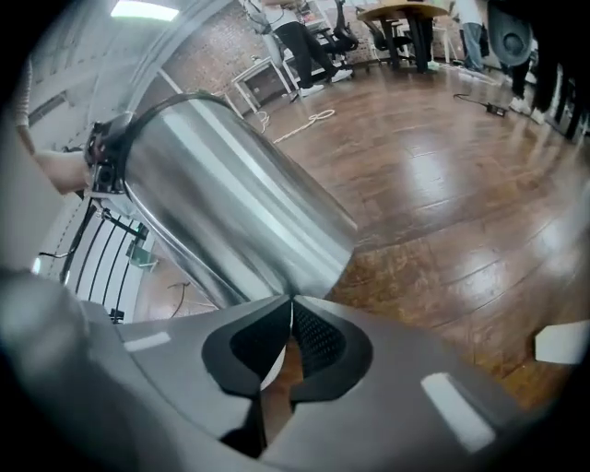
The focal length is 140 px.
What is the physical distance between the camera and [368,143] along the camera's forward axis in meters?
0.381

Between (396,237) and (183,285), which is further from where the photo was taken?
(183,285)

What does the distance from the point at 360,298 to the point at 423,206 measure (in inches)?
8.99

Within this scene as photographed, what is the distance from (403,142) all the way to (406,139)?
2.1 centimetres

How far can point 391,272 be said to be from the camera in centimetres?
21.6

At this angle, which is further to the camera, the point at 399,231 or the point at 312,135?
the point at 312,135

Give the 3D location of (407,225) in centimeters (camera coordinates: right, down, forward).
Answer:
(22.4, -1.3, 23.2)

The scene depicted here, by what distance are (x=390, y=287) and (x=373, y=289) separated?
0.098ft

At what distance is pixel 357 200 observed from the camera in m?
0.312

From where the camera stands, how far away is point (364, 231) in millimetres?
273

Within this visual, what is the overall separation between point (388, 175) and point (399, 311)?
304mm

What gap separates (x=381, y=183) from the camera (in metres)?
0.298

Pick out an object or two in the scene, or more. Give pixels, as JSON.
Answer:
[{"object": "steel wall", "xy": [230, 184]}]

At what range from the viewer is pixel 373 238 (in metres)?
0.258

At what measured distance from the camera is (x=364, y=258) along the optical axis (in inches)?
9.89

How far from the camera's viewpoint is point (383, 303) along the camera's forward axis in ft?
0.657

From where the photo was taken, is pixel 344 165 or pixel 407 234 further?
pixel 344 165

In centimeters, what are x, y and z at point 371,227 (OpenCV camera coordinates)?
(16.1, -1.0, 26.9)
